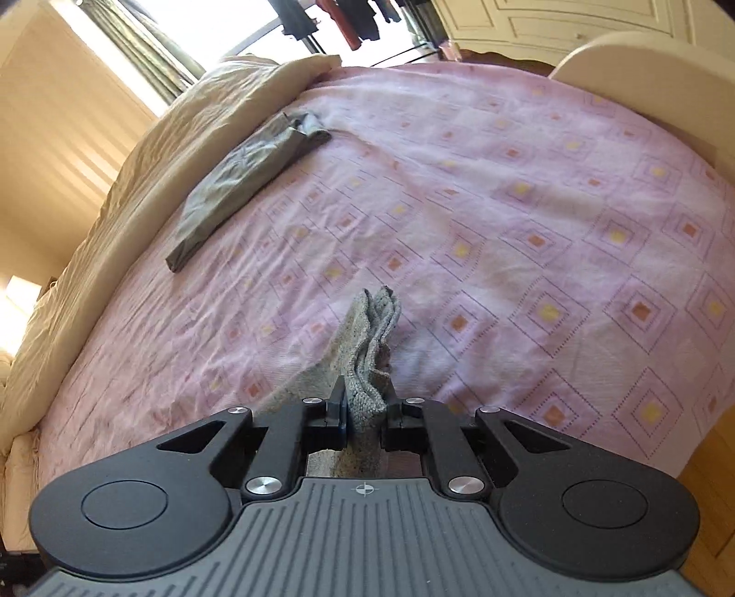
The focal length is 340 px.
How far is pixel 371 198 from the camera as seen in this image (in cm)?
31.8

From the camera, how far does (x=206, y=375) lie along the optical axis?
0.314 metres

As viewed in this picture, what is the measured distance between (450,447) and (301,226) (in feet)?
1.048

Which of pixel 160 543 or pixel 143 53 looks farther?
pixel 143 53

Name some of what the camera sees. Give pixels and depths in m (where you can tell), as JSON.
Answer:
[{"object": "grey pants", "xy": [369, 340]}, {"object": "folded dark grey garment", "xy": [243, 179], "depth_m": 0.466}, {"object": "beige duvet", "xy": [151, 174], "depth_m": 0.915}, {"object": "pink patterned sheet", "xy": [506, 220], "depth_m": 0.219}]

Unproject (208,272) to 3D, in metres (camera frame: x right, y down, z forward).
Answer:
(-0.210, -0.049, 0.428)

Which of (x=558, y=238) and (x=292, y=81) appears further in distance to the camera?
(x=292, y=81)

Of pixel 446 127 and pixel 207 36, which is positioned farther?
pixel 207 36

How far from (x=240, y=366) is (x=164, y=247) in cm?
47.3

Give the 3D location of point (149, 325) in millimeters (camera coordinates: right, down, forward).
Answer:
(-340, 28, 467)

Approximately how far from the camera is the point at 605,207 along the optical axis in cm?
18.3

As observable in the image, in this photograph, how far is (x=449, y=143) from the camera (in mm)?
307

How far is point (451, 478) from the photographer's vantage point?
59 mm

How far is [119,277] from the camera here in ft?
2.282

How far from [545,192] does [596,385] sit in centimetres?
14.5

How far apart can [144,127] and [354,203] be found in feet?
6.709

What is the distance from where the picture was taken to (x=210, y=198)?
1.671ft

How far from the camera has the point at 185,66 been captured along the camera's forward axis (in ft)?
5.380
